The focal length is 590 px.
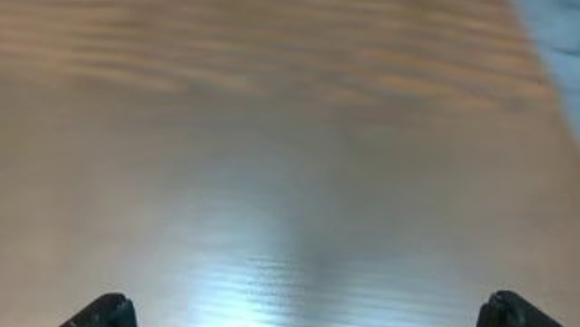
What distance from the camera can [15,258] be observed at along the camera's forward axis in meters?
0.434

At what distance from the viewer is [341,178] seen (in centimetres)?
41.9

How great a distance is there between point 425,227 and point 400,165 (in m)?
0.048

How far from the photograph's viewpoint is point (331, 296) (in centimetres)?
43.2

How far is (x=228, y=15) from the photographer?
406mm

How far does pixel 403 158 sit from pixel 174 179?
0.533 ft

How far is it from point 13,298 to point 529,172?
1.244ft

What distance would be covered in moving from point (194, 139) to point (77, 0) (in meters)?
0.126

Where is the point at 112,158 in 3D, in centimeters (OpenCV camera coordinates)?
(-12.5, -0.4, 42.2)

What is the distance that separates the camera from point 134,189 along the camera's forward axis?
0.425 m

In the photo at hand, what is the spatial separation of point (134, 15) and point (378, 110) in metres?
0.182

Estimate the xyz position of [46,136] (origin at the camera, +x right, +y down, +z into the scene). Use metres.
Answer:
(-0.171, -0.020, 0.421)

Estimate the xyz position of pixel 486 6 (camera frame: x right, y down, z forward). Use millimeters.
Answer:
(136, -109, 400)

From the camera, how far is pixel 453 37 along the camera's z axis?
403mm

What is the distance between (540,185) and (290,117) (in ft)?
0.601

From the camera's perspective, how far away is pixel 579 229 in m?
0.419

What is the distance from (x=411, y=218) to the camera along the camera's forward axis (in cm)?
42.2

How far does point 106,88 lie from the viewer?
1.363ft
